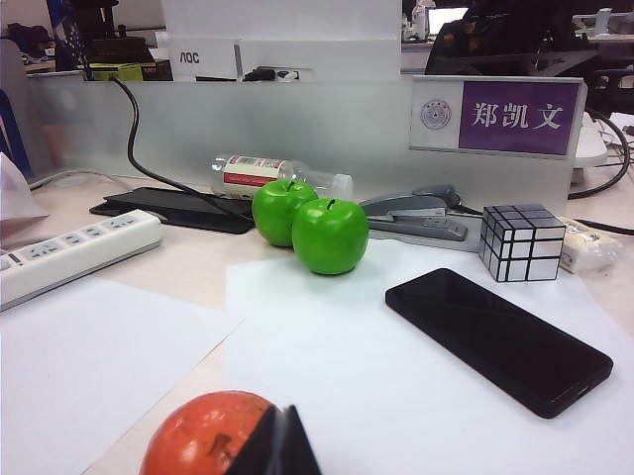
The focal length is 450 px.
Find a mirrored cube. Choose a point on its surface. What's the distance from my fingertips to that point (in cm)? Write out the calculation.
Where the fingertips would meet: at (280, 411), depth ≈ 9.6 cm
Mirrored cube: at (524, 242), depth ≈ 42.3 cm
Ahead = object depth - fingertip depth = 42.3 - 9.6 = 32.7 cm
Right of the fingertips ≈ 19.8 cm
Down from the fingertips ≈ -3.1 cm
Distance = sqrt(ahead^2 + right^2 + down^2) = sqrt(32.7^2 + 19.8^2 + (-3.1)^2) = 38.4 cm
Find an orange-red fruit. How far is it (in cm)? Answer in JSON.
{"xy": [209, 433], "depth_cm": 20.7}
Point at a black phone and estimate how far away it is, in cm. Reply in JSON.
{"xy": [497, 337], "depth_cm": 35.0}
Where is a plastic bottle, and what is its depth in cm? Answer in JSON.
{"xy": [260, 175], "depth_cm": 62.2}
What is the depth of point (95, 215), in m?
0.658
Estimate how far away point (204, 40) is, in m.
0.875
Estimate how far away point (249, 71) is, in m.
0.826
